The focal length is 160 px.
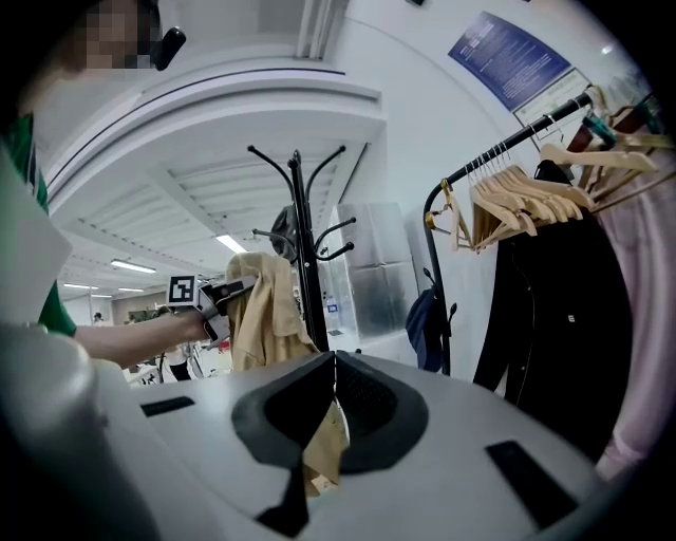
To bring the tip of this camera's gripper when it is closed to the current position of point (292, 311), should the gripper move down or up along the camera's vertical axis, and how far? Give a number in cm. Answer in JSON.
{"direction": "down", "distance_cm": 2.8}

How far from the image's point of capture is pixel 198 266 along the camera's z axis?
3527 millimetres

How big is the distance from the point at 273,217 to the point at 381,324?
248.6 cm

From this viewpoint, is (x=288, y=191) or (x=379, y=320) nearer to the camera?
(x=379, y=320)

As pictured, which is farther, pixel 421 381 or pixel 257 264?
pixel 257 264

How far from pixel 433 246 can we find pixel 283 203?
2214mm

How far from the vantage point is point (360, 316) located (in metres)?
0.687

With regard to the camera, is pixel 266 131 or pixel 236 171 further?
pixel 236 171

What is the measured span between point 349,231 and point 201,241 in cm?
324.6

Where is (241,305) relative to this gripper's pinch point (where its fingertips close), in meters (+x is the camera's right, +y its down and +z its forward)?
(-0.200, 0.016, 0.203)

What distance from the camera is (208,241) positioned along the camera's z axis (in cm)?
259.3

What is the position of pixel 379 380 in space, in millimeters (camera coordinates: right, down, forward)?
(21, 53, 68)

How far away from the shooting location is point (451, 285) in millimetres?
652

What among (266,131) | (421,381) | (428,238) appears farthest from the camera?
(266,131)

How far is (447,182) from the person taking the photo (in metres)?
0.387

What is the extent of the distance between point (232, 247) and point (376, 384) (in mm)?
3046

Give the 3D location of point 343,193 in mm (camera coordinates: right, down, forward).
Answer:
(78, -996, 1865)

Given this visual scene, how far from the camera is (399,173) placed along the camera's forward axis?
0.864m

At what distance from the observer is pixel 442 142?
528mm

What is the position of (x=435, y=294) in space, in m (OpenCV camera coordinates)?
(0.322, 0.068, 0.474)

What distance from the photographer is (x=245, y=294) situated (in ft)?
1.041

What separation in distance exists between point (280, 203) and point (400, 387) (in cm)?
249.6

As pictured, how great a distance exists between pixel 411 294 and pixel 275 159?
1695mm

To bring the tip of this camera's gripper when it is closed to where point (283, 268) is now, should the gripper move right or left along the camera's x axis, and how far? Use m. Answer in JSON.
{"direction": "left", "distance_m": 0.118}

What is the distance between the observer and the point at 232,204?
1.857 metres

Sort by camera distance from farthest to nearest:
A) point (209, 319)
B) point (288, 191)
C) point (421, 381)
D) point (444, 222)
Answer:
point (288, 191) > point (444, 222) > point (209, 319) > point (421, 381)

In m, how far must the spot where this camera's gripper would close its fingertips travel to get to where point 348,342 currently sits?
0.717
